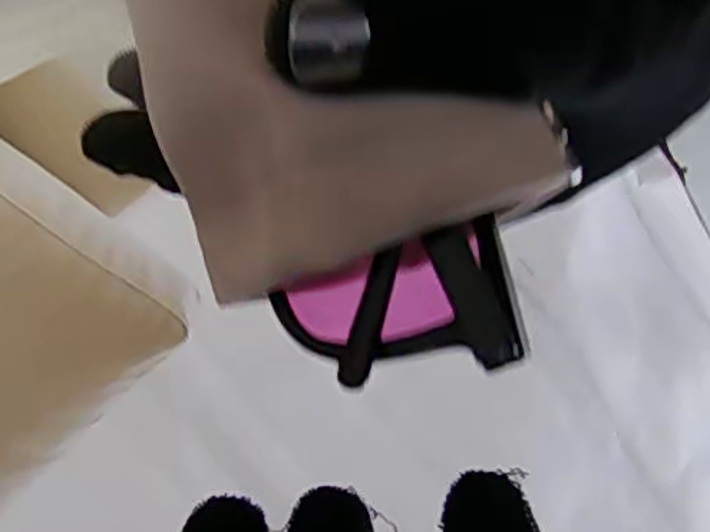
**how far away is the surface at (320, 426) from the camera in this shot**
Roughly 21.7 in

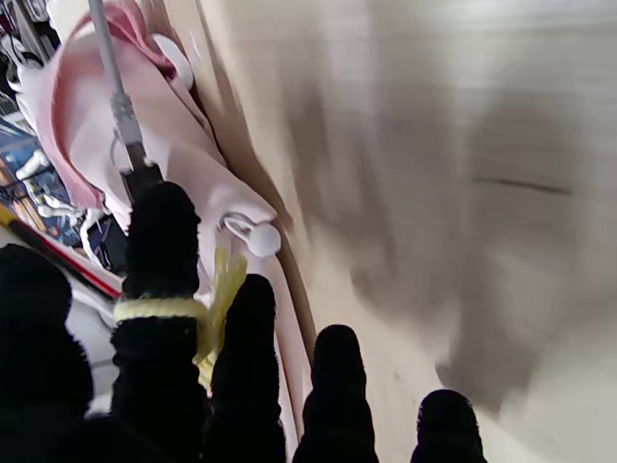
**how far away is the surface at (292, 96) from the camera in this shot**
Roughly 6.4 in

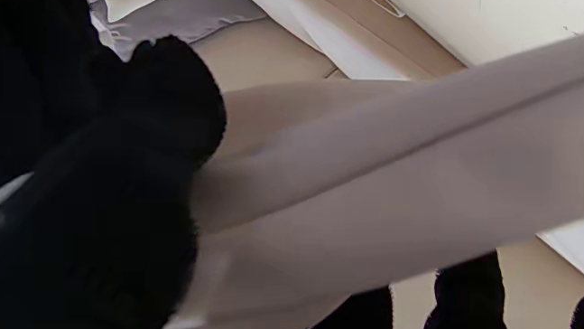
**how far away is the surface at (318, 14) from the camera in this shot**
Roughly 24.8 in

